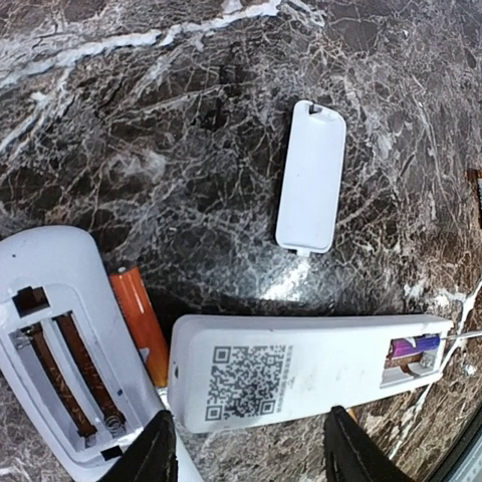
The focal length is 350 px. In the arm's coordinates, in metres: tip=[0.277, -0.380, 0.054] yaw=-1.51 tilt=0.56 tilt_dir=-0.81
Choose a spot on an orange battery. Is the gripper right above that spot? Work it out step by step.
Orange battery: pixel (128, 285)
Spot straight below the gripper: (239, 410)
Gap right in the picture ≈ -0.029 m
Gap up in the picture ≈ 0.041 m
Picture right, in the arm's axes = (cos(yaw), sin(yaw)) = (cos(-1.51), sin(-1.51)) = (0.061, -0.998)
Picture up, in the arm's axes = (-sin(yaw), cos(yaw)) = (0.998, 0.061)
Move = gap right × picture right + gap up × picture up = -0.029 × (0.061, -0.998) + 0.041 × (0.998, 0.061) = (0.039, 0.031) m
Goal = tip + move = (0.277, -0.380) + (0.039, 0.031) = (0.316, -0.349) m
Length of the move = √(0.039² + 0.031²) = 0.050 m
Lined up (within 0.02 m)? 0.050 ≥ 0.02, so no
